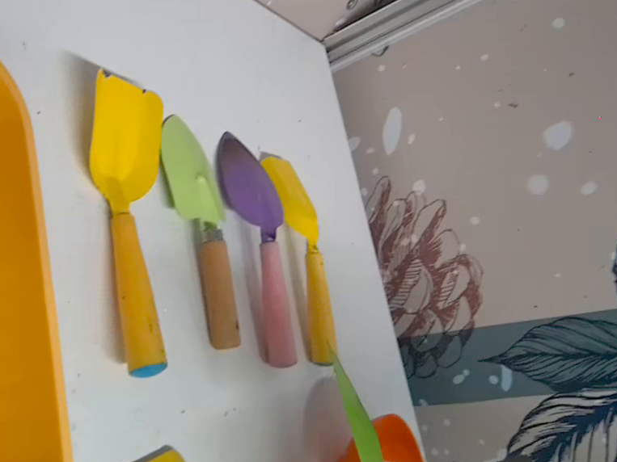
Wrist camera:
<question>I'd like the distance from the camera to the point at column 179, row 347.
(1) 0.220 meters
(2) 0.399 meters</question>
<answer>(2)</answer>
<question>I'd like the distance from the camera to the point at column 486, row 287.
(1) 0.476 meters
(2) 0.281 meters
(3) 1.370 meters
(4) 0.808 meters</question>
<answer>(4)</answer>
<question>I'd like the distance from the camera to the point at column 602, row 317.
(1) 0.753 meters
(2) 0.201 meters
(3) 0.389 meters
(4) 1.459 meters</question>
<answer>(1)</answer>
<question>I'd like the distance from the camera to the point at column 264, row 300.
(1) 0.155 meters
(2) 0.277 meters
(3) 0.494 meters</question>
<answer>(3)</answer>
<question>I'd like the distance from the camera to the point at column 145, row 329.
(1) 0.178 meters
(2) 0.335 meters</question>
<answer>(2)</answer>
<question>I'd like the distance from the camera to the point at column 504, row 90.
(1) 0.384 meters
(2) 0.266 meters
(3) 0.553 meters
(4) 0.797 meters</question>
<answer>(4)</answer>
